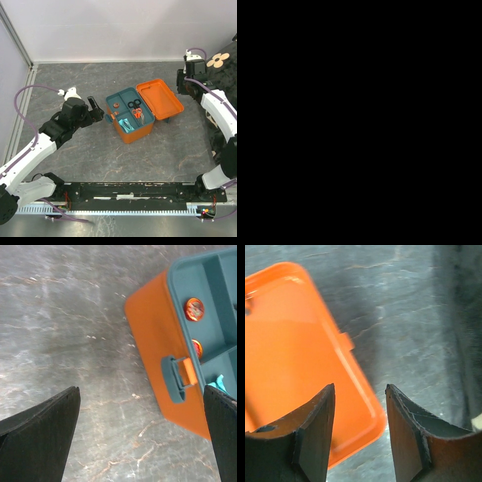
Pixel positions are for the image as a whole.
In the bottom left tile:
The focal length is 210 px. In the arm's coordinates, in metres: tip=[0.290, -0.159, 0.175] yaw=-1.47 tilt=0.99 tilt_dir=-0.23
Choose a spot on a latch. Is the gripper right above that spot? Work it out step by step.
Latch: at (173, 379)
Where the gripper would land: (89, 381)
Offset right in the picture ≈ 0.053 m
Offset up in the picture ≈ 0.005 m
Picture right, in the arm's axes = (cos(yaw), sin(yaw)) = (cos(-1.47), sin(-1.47)) = (0.101, -0.995)
Picture up, in the arm's axes = (-sin(yaw), cos(yaw)) = (0.995, 0.101)
Move = offset right · picture right + offset up · picture up = 0.053 · (0.101, -0.995) + 0.005 · (0.995, 0.101) = (0.010, -0.052) m
Goal = tip + move = (0.290, -0.159) + (0.010, -0.052) = (0.300, -0.211) m
Distance to move = √(0.010² + (-0.052)²) = 0.053 m
Lined up (within 0.02 m)? 0.053 ≥ 0.02, so no
